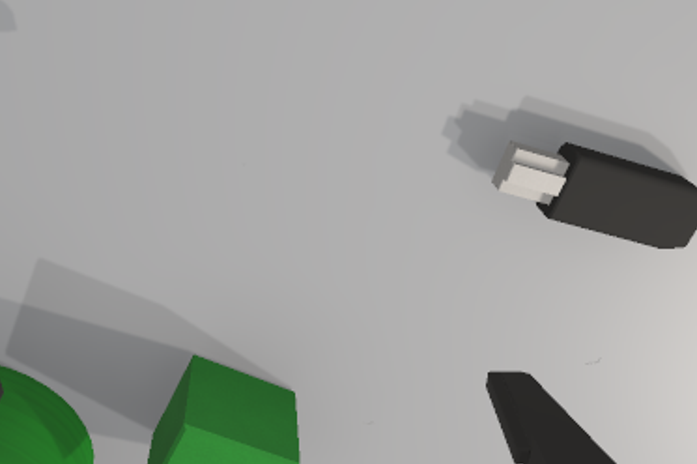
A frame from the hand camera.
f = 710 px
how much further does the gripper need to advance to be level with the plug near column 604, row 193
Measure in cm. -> around 5.7 cm
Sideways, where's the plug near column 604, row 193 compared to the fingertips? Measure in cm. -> right: 9.0 cm
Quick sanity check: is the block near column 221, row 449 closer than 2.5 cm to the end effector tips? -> no
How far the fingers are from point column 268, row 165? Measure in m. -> around 0.070 m
